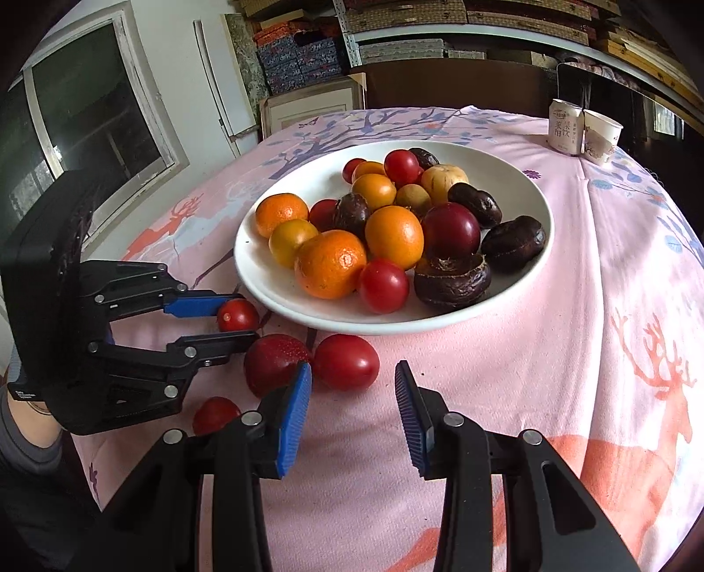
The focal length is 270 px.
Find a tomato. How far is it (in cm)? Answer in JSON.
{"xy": [346, 362], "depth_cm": 12.7}
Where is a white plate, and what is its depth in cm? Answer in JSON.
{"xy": [313, 181], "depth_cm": 27.5}
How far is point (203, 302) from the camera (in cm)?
16.5
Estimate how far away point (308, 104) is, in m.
1.11
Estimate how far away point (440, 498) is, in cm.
9.3
